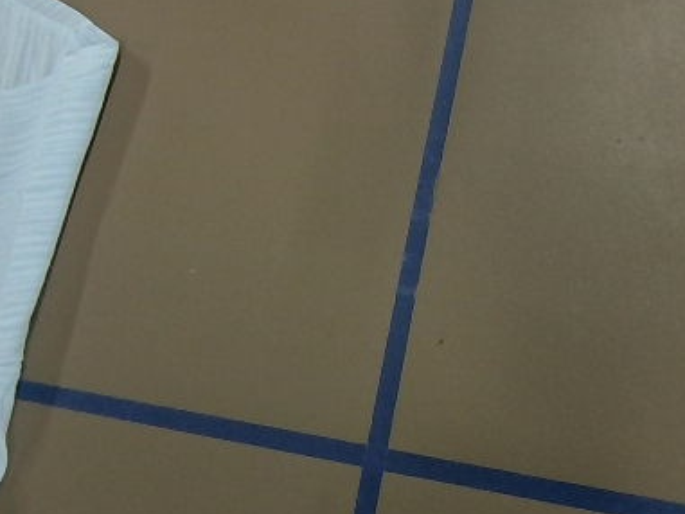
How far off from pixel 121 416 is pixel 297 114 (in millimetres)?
174

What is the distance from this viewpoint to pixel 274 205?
429mm

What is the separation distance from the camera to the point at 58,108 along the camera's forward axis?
46.8 cm

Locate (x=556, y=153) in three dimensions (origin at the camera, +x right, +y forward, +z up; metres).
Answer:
(0.105, 0.400, 0.051)

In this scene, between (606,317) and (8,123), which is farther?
(8,123)

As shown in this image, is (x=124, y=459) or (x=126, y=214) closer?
(x=124, y=459)

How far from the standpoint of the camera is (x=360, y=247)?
0.413m

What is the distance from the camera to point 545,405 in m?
0.375

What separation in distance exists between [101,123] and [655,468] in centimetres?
33.3

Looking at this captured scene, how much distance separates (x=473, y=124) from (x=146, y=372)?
204 millimetres

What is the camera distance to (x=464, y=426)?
0.381m

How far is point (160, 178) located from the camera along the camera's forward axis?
0.448 metres

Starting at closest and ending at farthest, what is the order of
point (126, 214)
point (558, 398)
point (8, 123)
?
point (558, 398) → point (126, 214) → point (8, 123)

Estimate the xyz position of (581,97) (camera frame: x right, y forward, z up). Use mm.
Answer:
(119, 404, 80)

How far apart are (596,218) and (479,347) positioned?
0.274ft

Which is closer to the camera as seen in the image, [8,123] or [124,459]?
[124,459]

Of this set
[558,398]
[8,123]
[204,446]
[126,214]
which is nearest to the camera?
[558,398]

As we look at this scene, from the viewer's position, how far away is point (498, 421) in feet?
1.241

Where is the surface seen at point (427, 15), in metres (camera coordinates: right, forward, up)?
(0.045, 0.434, 0.129)

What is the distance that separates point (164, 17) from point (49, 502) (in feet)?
0.854

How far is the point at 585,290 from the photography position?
38.2 cm

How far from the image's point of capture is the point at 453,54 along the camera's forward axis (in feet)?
1.395

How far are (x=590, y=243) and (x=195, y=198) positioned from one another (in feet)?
0.665
